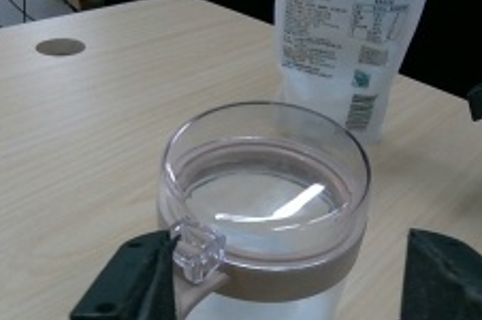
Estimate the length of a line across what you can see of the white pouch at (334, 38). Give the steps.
True size ≈ 9.8 cm
Opposite edges: (275, 19), (401, 60)
Size in the image = √((401 − 275)² + (60 − 19)²) = 133 px
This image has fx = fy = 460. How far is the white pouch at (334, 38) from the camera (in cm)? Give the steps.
Depth = focal length × true size ÷ size in the image = 460 × 9.8 ÷ 133 = 33.9 cm
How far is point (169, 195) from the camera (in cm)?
16.2
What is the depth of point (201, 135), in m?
0.185
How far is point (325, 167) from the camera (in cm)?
19.0
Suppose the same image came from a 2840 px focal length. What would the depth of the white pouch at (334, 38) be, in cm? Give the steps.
Depth = focal length × true size ÷ size in the image = 2840 × 9.8 ÷ 133 = 209.3 cm
